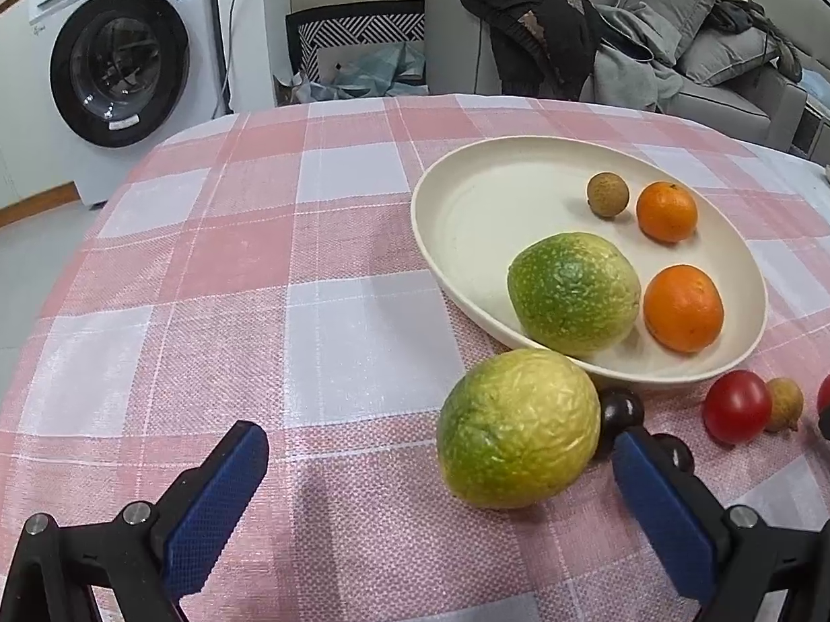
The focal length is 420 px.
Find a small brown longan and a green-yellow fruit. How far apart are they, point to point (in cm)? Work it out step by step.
Small brown longan: at (606, 194), depth ~ 22.1 cm
Green-yellow fruit: at (575, 293), depth ~ 13.6 cm
Difference across the image ~ 7.9 cm
Depth difference = 22.1 - 13.6 = 8.5 cm
Distance = sqrt(difference across the image**2 + depth difference**2) = sqrt(7.9**2 + 8.5**2) = 11.6 cm
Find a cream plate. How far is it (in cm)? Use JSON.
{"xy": [484, 201], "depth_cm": 23.3}
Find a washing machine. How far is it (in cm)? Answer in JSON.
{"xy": [127, 53], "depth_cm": 86.5}
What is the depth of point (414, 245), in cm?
21.4
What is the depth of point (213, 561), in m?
0.069
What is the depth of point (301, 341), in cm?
16.8
